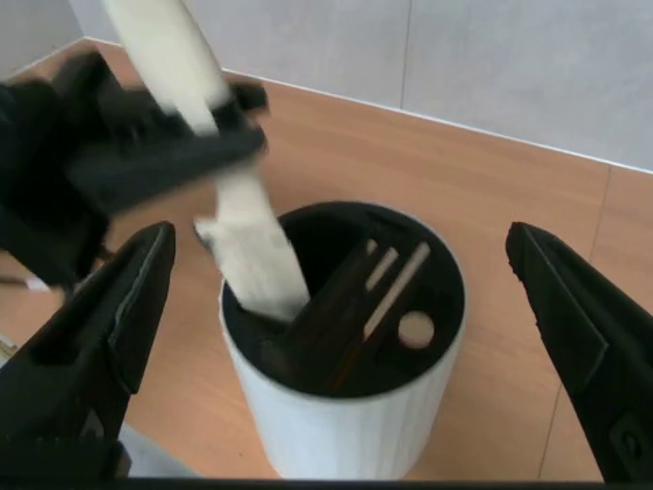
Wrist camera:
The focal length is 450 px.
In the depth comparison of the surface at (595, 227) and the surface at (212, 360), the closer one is the surface at (212, 360).
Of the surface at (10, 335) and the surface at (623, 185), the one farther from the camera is the surface at (623, 185).
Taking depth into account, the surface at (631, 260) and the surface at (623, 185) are 10 centimeters apart.
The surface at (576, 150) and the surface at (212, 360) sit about 53 centimeters from each other.
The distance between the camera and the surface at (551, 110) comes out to 58 centimeters.
